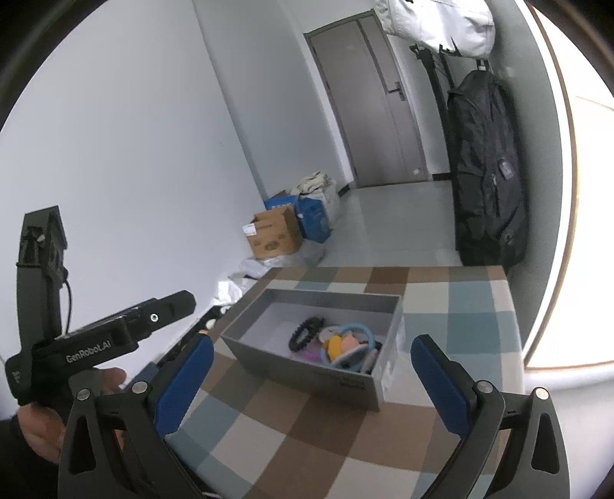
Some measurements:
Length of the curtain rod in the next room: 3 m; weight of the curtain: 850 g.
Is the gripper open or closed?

The gripper is open.

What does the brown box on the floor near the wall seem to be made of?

It seems to be made of cardboard.

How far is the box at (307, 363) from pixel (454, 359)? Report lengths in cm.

15.0

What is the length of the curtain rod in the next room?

3 m

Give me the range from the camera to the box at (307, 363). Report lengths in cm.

18.5

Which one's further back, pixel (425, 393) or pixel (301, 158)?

pixel (301, 158)

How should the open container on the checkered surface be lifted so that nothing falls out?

Keep it level and upright.

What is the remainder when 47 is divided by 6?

The remainder is 5.

